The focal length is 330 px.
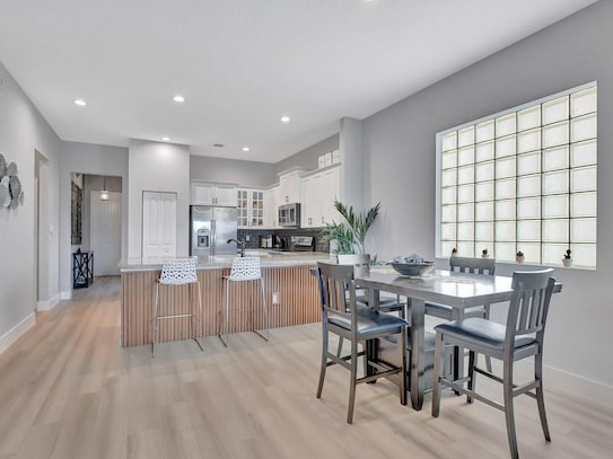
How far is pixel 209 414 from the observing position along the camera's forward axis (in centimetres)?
220

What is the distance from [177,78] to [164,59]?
40cm

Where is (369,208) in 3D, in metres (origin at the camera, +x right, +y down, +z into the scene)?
(0.90, -0.31, 4.82)

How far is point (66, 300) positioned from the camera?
5666 millimetres

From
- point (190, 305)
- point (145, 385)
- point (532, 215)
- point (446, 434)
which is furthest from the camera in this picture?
point (190, 305)

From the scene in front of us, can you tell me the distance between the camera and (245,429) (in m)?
2.05

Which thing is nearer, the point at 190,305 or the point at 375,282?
the point at 375,282

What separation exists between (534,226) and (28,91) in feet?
18.5

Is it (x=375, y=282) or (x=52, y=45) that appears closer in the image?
(x=375, y=282)

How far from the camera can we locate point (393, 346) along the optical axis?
257 cm

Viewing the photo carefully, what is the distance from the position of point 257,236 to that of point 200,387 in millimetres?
5385

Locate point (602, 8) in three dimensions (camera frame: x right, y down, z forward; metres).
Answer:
(2.14, -1.61, 2.51)

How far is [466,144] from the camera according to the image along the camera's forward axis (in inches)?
145

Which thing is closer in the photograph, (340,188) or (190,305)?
(190,305)

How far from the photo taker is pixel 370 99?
423 centimetres

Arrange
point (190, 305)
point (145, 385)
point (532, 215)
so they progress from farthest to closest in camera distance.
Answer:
1. point (190, 305)
2. point (532, 215)
3. point (145, 385)

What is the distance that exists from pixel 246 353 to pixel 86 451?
1.69 metres

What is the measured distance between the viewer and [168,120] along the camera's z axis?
4812 millimetres

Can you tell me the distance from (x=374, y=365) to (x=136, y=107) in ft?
13.9

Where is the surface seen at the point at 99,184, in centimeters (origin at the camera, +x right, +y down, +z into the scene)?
(-559, -122, 869)

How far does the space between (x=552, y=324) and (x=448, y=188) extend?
1677mm

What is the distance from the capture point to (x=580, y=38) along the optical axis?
104 inches

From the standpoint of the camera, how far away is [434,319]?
3.94 meters
